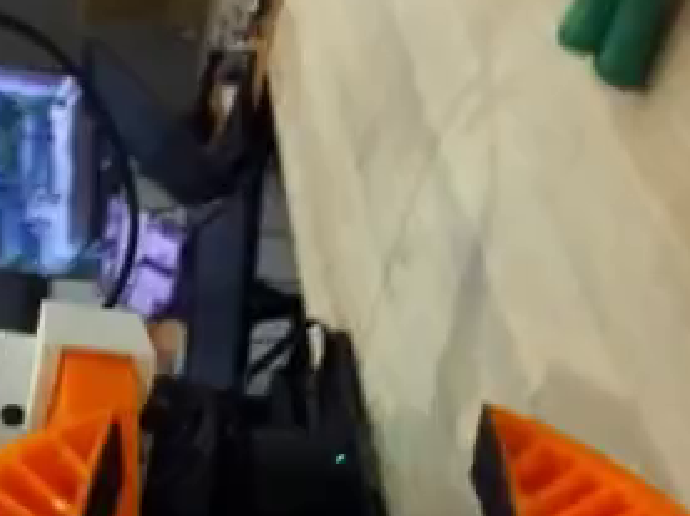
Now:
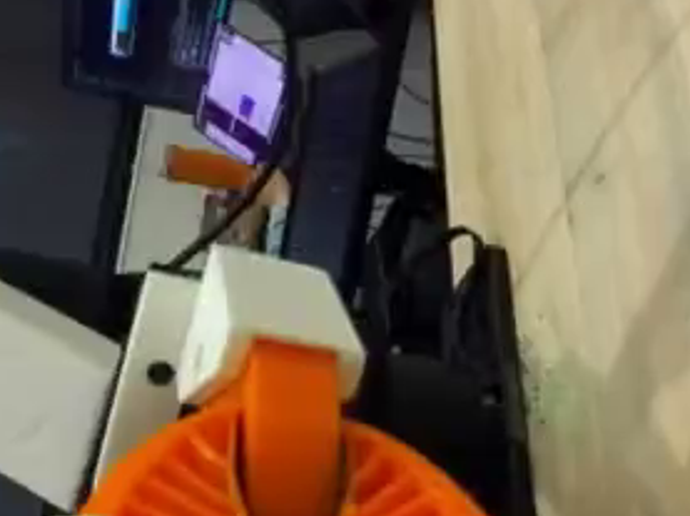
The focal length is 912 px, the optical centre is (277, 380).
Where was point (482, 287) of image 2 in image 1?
[333, 365]
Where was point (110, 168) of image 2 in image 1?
hidden
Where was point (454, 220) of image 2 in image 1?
[310, 315]
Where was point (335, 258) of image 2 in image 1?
[226, 379]
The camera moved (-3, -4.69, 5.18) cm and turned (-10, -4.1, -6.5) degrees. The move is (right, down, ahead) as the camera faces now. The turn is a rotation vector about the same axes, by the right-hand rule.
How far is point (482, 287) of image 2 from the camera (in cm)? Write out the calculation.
Same point in image 1: (333, 365)
Lens distortion: small
Without the rotation = (333, 365) rotated by (10, 4.1, 6.5) degrees = (411, 214)
Parallax in y = 214 - 287 = -73 px
Pixels from centre = 214 - 380 = -166 px
Depth = (focal length · move down - pixels from centre · move ahead) / parallax = (912 · (-4.69) - (-166) · 5.18) / (-73) = (-4277.28 - (-859.88)) / (-73) = -3417.4 / (-73) = 46.8 cm
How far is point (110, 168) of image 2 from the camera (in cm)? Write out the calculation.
Same point in image 1: hidden, so can't triangulate
Depth by eye ≈ 193.4 cm
